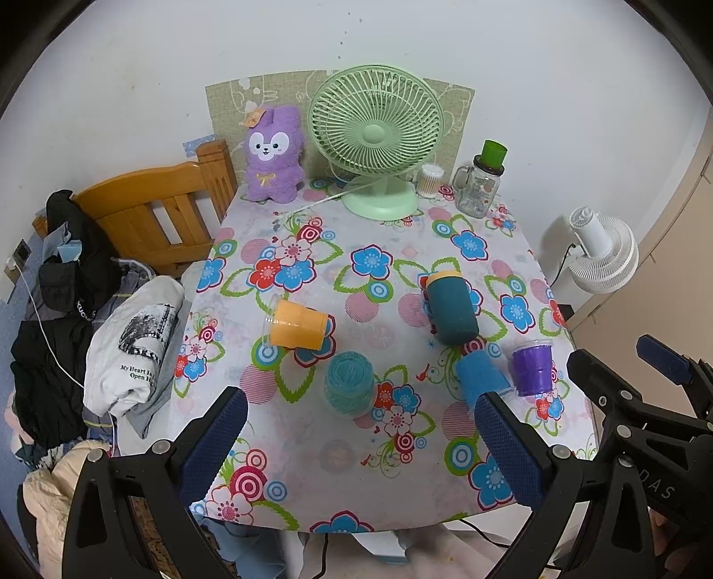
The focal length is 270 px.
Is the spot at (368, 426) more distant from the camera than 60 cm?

No.

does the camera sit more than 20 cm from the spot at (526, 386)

Yes.

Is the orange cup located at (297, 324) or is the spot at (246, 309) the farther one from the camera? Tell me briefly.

the spot at (246, 309)

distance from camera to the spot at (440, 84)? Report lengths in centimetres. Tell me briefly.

I'd say 42.8 cm.

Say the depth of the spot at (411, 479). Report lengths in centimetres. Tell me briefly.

It's 30.5 cm away.

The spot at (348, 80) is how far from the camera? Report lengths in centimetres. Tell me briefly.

I'd say 28.9 cm.

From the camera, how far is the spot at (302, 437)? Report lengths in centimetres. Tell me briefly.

Roughly 33.0 cm.

